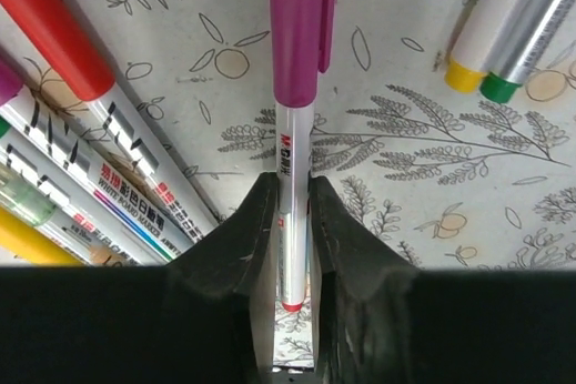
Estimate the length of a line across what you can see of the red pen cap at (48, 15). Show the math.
True size ≈ 1.1 cm
Edges: (25, 34), (62, 4)
Apparent size = √((62 − 25)² + (34 − 4)²) = 48 px
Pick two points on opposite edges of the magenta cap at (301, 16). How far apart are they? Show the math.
True size ≈ 1.4 cm
Edges: (271, 18), (332, 15)
Apparent size = √((332 − 271)² + (18 − 15)²) = 61 px
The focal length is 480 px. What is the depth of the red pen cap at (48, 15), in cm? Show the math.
Distance from the camera = focal length × true size / apparent size = 480 × 1.1 / 48 = 11.0 cm
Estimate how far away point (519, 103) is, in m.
0.140
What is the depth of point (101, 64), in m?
0.123
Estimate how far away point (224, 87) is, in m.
0.134
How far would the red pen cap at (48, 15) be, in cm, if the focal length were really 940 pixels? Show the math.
Distance from the camera = focal length × true size / apparent size = 940 × 1.1 / 48 = 21.5 cm
